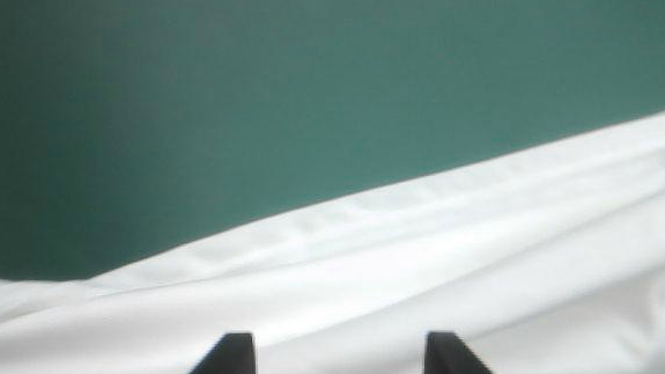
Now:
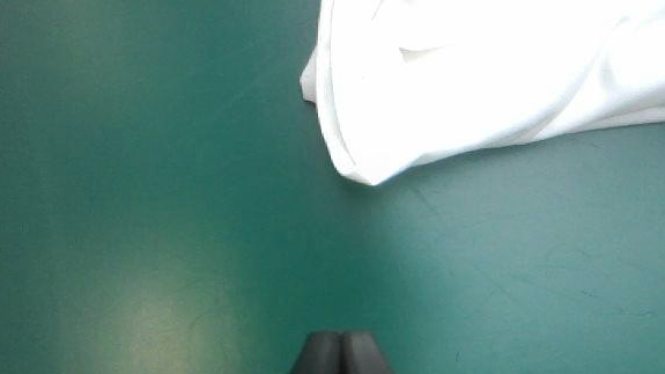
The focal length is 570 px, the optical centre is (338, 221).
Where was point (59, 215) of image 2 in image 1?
out of view
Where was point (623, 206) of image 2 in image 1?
out of view
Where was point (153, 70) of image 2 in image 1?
out of view
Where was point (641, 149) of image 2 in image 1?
out of view
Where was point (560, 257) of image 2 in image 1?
out of view
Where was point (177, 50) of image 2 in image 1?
out of view
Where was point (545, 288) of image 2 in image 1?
out of view
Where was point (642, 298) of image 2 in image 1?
out of view
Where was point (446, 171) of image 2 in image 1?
out of view
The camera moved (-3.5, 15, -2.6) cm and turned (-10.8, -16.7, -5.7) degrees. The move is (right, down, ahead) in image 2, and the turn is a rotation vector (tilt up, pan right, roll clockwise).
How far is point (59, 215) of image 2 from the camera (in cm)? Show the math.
Match in image 1: out of view, so can't triangulate
Depth by eye ≈ 31.5 cm
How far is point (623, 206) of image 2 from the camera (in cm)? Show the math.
Match in image 1: out of view, so can't triangulate
Depth by eye ≈ 28.9 cm
